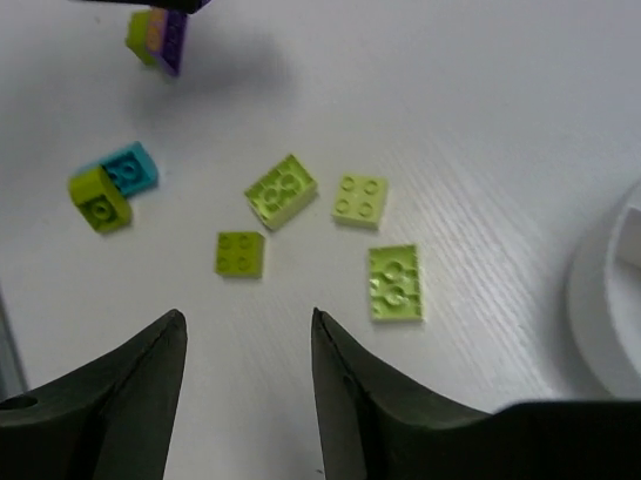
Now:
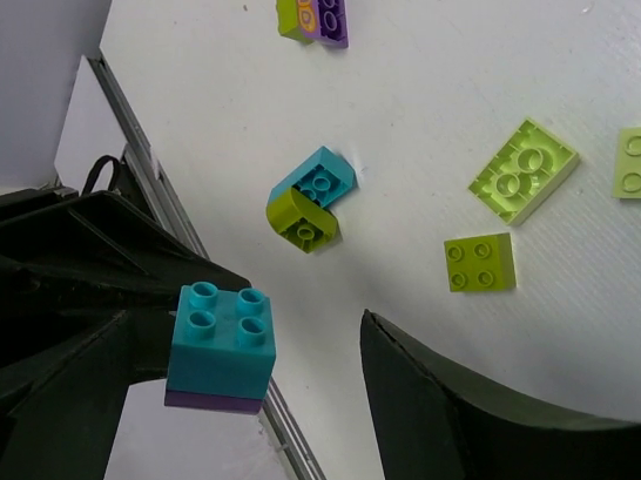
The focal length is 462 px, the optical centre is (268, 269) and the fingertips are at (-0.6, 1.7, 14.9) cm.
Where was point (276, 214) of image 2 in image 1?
[79, 184]
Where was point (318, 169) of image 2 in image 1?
[129, 157]
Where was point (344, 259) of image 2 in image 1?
[130, 244]
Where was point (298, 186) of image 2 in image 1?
[107, 167]
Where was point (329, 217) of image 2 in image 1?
[126, 205]
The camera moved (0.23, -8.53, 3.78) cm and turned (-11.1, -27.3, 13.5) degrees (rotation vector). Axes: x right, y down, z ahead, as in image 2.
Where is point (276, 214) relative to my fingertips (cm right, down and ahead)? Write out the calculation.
Match in image 1: (79, 184)
Lens distortion: small
Corrected for the turn = (79, 184) rotated by (11.1, 27.3, -13.5) degrees = (280, 118)
Shift in y = 118 - 214 = -96 px
Pixels from centre = 118 - 269 = -151 px
Depth = (focal length · move down - pixels from centre · move ahead) / shift = (462 · (-8.53) - (-151) · 3.78) / (-96) = (-3940.86 - (-570.78)) / (-96) = -3370.08 / (-96) = 35.1 cm
Right of the camera = (x - centre x) · depth / focal length = (276 - 268) · 35.1 / 462 = 0.6 cm
Down from the camera = (y - centre y) · depth / focal length = (214 - 269) · 35.1 / 462 = -4.2 cm
From the fingertips = (right, down, depth) - fingertips = (0.6, -4.2, 35.1) - (-0.6, 1.7, 14.9) = (1.2, -5.9, 20.2) cm
Is that point where the fingertips would close? no
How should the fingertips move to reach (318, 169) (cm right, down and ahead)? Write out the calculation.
Match in image 1: (129, 157)
Lens distortion: small
Corrected for the turn = (129, 157) rotated by (11.1, 27.3, -13.5) degrees = (317, 73)
Shift in y = 73 - 169 = -96 px
Pixels from centre = 73 - 269 = -196 px
Depth = (focal length · move down - pixels from centre · move ahead) / shift = (462 · (-8.53) - (-196) · 3.78) / (-96) = (-3940.86 - (-740.88)) / (-96) = -3199.98 / (-96) = 33.3 cm
Right of the camera = (x - centre x) · depth / focal length = (318 - 268) · 33.3 / 462 = 3.6 cm
Down from the camera = (y - centre y) · depth / focal length = (169 - 269) · 33.3 / 462 = -7.2 cm
From the fingertips = (right, down, depth) - fingertips = (3.6, -7.2, 33.3) - (-0.6, 1.7, 14.9) = (4.2, -8.9, 18.4) cm
Is that point where the fingertips would close? no
